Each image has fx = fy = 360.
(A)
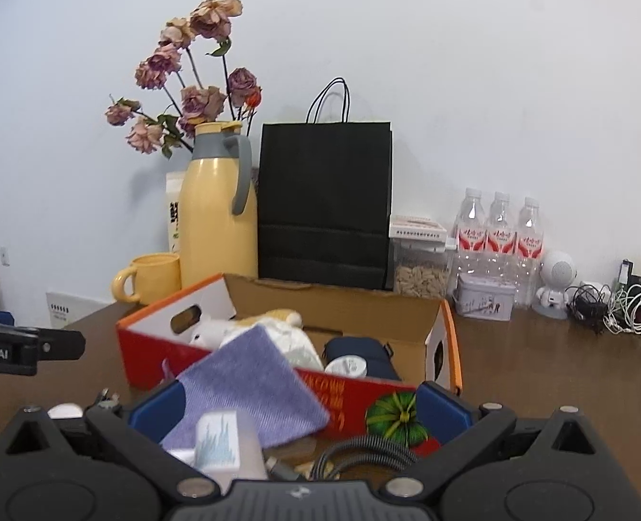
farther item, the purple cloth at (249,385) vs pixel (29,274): pixel (29,274)
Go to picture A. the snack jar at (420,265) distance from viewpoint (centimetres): 61
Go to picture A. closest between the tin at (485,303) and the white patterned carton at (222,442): white patterned carton
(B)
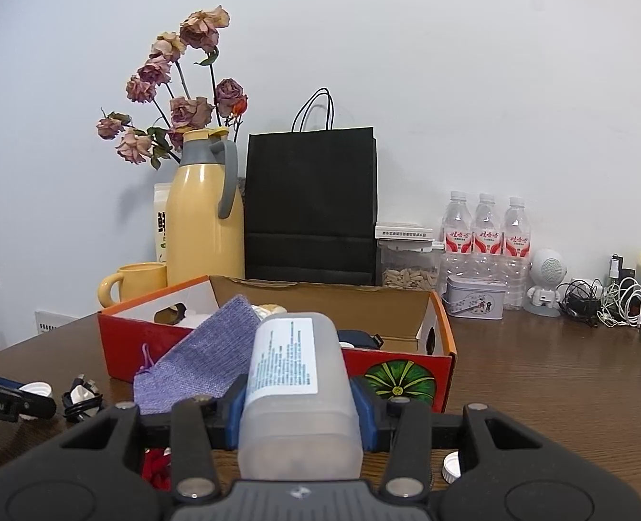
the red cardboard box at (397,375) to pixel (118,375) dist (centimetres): 27
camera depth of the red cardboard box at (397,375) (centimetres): 24
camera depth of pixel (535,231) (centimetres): 66
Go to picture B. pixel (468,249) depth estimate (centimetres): 65
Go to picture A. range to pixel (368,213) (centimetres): 62
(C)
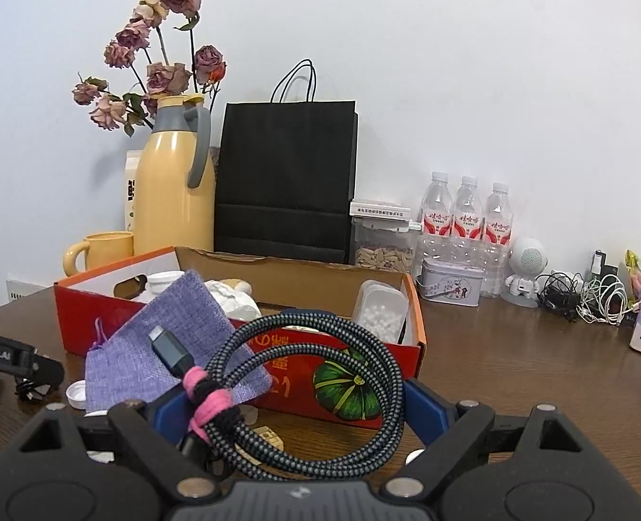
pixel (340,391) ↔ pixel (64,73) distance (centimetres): 119
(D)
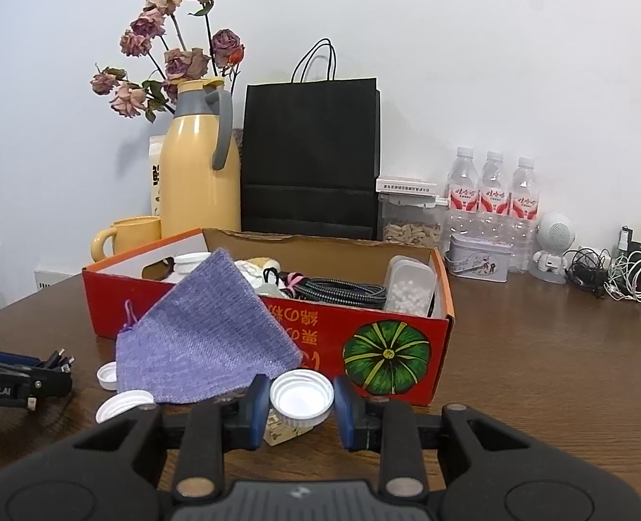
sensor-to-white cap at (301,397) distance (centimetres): 13
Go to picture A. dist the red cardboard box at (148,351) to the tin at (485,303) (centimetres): 53
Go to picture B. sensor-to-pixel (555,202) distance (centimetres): 64
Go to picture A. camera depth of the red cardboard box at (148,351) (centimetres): 30
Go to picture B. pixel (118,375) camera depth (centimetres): 31
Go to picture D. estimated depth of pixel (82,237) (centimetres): 94
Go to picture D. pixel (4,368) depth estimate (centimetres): 13
